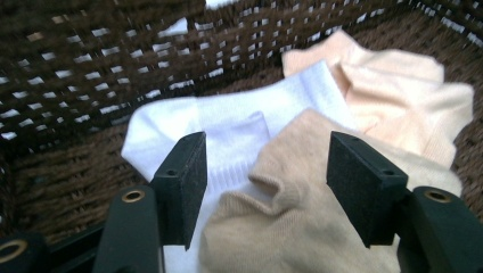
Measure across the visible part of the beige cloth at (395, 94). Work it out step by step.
Physical span ~ 13.6 cm
Edge pixels: (289, 51), (467, 123)
Span in the image = sqrt((467 - 289)**2 + (123 - 51)**2) = 192 px
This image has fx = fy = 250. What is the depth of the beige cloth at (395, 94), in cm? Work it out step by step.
Depth = focal length * physical span / span in the image = 250 * 13.6 / 192 = 17.7 cm
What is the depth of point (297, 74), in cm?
17.9
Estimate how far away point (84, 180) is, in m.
0.157
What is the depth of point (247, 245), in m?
0.109
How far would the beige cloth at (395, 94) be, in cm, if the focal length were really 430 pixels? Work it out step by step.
Depth = focal length * physical span / span in the image = 430 * 13.6 / 192 = 30.5 cm
